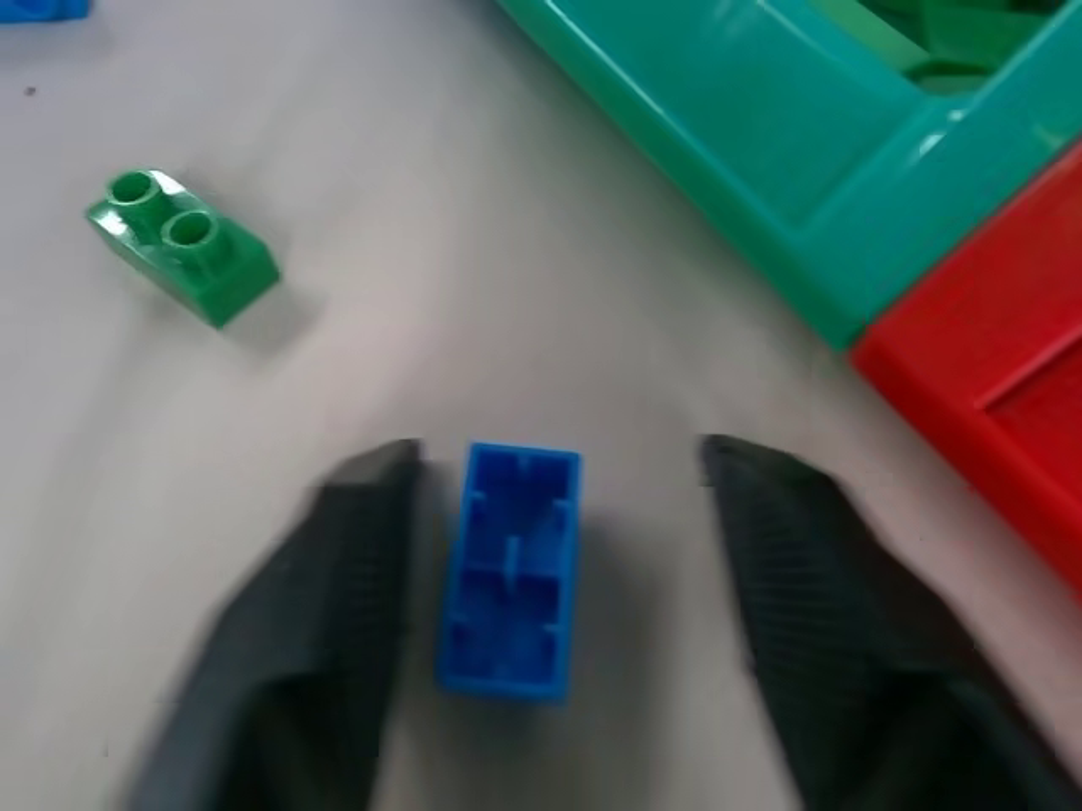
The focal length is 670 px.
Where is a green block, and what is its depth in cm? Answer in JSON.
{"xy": [190, 249], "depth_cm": 10.7}
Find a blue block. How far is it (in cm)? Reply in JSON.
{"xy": [509, 600], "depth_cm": 8.8}
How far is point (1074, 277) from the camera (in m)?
0.07
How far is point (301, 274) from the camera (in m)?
0.12
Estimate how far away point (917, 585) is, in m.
0.07
